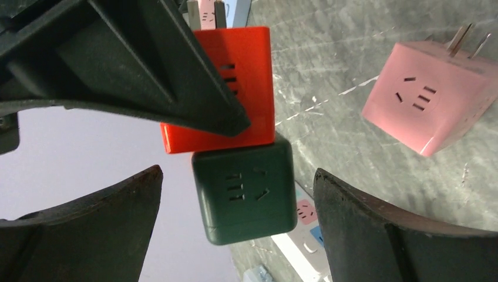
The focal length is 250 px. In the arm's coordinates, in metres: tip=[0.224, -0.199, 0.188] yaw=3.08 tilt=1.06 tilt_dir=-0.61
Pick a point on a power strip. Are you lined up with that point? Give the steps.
Power strip: pixel (299, 243)
Where the gripper would land if lowered vertically: (237, 172)
Error right in the image ≈ -0.043 m, after correcting for the viewing angle (in raw pixels, the point is right of the landing spot)
Error up in the image ≈ -0.150 m
Image right, in the arm's axes = (cos(yaw), sin(yaw)) = (cos(3.08), sin(3.08)) = (-0.998, 0.062)
Image up, in the arm's axes = (-sin(yaw), cos(yaw)) = (-0.062, -0.998)
Move = error right × image right + error up × image up = -0.043 × (-0.998, 0.062) + (-0.150) × (-0.062, -0.998) = (0.052, 0.147) m
Target = tip + move = (0.224, -0.199) + (0.052, 0.147) = (0.276, -0.052) m
Distance to move = √(0.052² + 0.147²) = 0.156 m
Lined up (within 0.02 m)? 0.156 ≥ 0.02, so no
